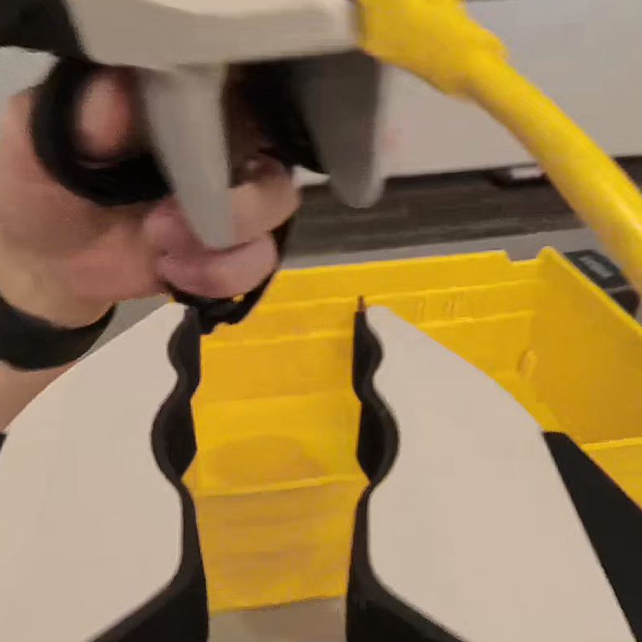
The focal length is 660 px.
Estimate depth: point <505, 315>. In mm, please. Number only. 516
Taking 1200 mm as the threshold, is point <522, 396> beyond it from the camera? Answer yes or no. No
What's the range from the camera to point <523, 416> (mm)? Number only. 99
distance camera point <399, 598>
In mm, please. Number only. 70
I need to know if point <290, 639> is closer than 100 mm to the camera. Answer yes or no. No
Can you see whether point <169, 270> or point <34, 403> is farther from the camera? point <169, 270>
